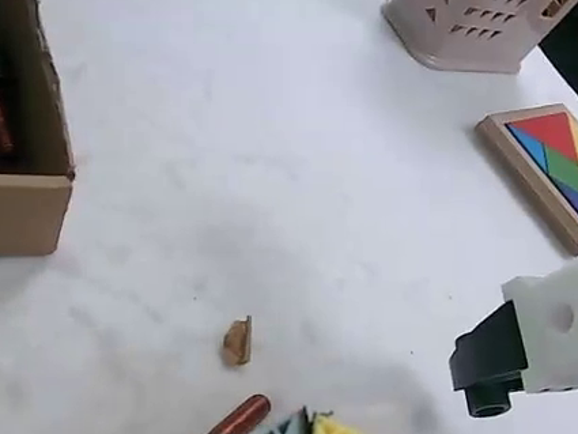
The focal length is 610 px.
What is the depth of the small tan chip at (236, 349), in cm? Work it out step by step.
Actual span ≈ 2.0 cm
Edges: (236, 320), (236, 366)
Span in pixels = 366 − 320 = 46 px
Depth = focal length × actual span ÷ span in pixels = 610 × 2.0 ÷ 46 = 26.5 cm
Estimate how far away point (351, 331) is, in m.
0.308
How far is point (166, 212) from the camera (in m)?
0.294
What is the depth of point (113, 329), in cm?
24.6
